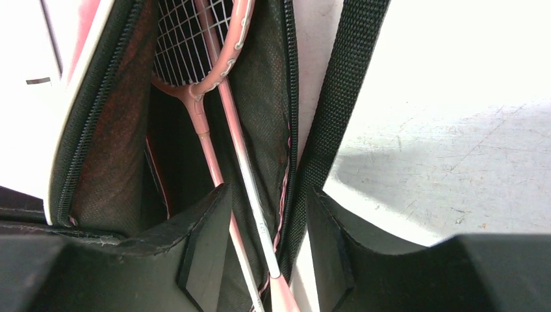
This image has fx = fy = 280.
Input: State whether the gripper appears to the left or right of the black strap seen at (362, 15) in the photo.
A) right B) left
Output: B
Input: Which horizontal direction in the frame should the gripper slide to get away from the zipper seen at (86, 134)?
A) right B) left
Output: A
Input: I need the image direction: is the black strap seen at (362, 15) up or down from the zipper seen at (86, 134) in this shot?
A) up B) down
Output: A
